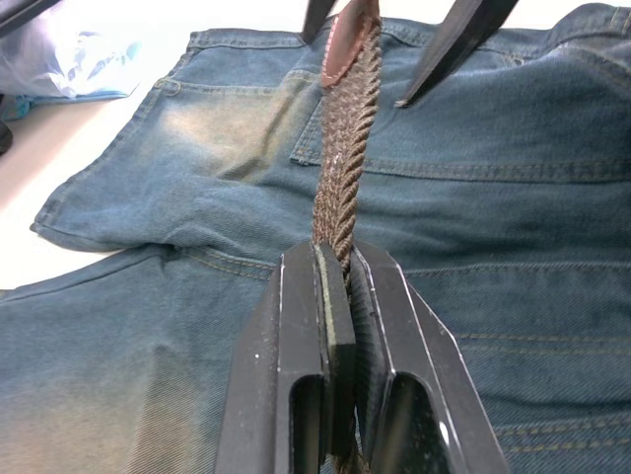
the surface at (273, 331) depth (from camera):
6.4 cm.
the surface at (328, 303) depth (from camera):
6.7 cm.
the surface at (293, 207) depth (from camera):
24.7 cm.
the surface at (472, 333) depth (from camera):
16.9 cm.
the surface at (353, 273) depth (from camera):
7.9 cm.
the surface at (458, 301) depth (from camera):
18.0 cm.
